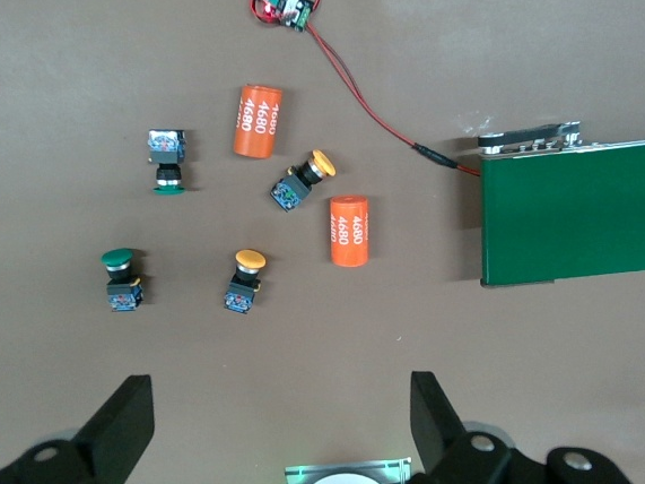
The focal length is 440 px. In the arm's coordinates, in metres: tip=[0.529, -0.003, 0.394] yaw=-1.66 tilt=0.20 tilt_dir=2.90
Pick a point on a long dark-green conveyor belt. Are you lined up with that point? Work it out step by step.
Long dark-green conveyor belt: at (573, 213)
Going straight down, the gripper lands at: (312, 180)
Gap right in the picture ≈ 0.291 m
Gap up in the picture ≈ -0.033 m
Picture right, in the arm's axes = (cos(yaw), sin(yaw)) = (cos(-1.66), sin(-1.66)) = (-0.089, -0.996)
Picture up, in the arm's axes = (-sin(yaw), cos(yaw)) = (0.996, -0.089)
Move = gap right × picture right + gap up × picture up = 0.291 × (-0.089, -0.996) + (-0.033) × (0.996, -0.089) = (-0.059, -0.287) m
New position = tip + move = (0.529, -0.003) + (-0.059, -0.287) = (0.470, -0.290) m
Length of the move = √((-0.059)² + (-0.287)²) = 0.293 m
Lined up (within 0.02 m)? 0.293 ≥ 0.02, so no
